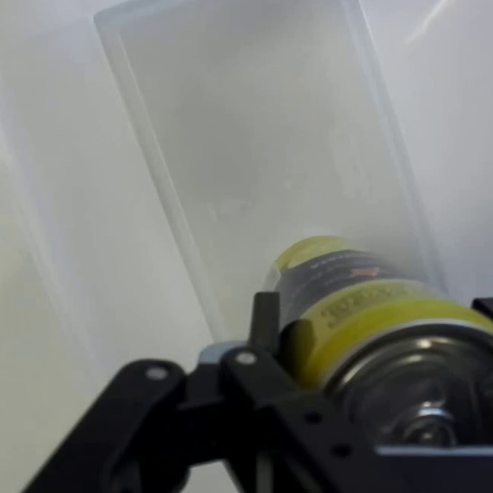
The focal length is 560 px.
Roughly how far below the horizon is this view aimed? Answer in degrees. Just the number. 84
